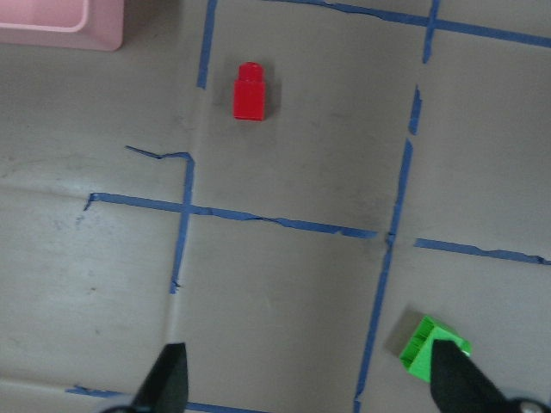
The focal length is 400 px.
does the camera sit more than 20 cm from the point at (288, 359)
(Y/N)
Y
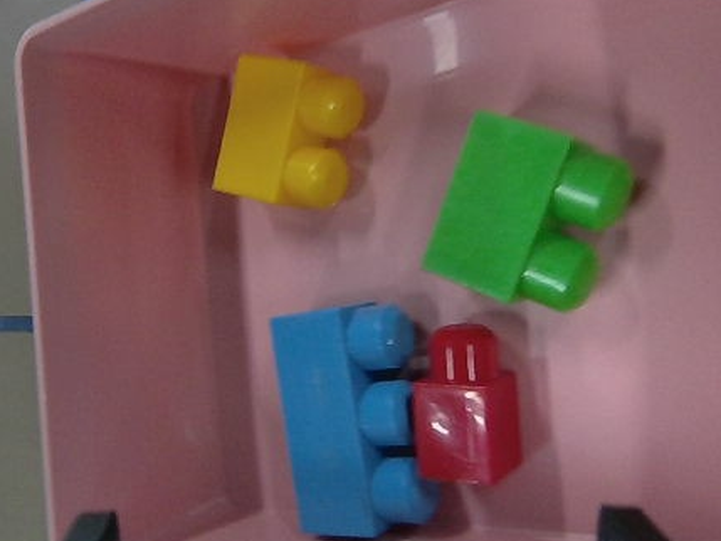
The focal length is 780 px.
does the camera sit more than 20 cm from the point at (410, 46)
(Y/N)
Y
